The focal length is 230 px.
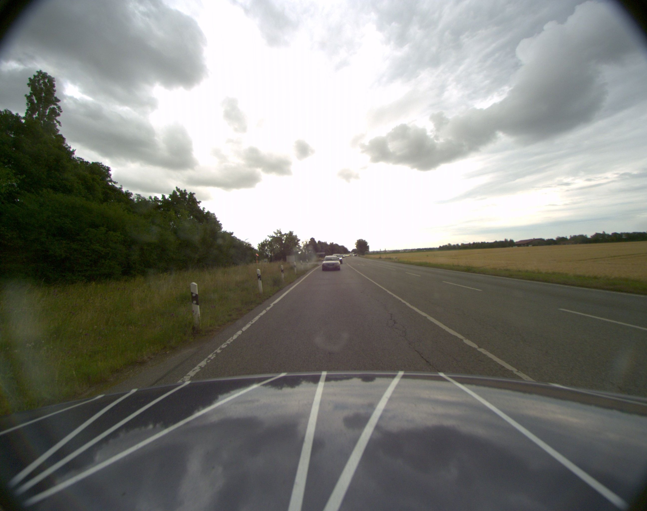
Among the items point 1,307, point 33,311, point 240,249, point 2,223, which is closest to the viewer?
point 33,311

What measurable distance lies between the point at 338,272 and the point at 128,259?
15.0 meters

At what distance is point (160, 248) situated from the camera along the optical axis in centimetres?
1634

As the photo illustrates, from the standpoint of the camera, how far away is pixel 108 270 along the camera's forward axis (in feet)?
43.2

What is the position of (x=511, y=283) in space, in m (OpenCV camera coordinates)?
(9.09, 1.25, 11.08)

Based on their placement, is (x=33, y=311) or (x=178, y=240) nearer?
(x=33, y=311)

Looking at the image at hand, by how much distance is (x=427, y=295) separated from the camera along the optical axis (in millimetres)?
8729

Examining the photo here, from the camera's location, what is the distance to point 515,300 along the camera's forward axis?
750 cm

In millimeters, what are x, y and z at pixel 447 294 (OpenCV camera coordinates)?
(4785, 1399, 8830)

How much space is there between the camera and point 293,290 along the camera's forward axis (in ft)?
36.3

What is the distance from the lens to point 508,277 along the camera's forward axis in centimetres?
1289

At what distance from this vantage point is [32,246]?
10.5m

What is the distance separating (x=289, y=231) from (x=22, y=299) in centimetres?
6537

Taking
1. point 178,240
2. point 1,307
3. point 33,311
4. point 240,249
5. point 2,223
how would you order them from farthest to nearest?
point 240,249 > point 178,240 > point 2,223 > point 1,307 > point 33,311

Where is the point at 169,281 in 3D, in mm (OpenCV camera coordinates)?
(-8762, 1347, 12853)

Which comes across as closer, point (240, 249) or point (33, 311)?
point (33, 311)

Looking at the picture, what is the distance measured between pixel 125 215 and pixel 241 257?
1894 centimetres

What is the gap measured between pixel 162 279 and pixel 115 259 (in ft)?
14.7

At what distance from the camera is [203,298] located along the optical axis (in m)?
9.31

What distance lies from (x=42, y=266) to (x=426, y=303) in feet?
59.1

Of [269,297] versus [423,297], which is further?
[269,297]

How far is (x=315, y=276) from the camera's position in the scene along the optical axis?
17.4 meters

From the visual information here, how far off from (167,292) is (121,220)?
910 cm
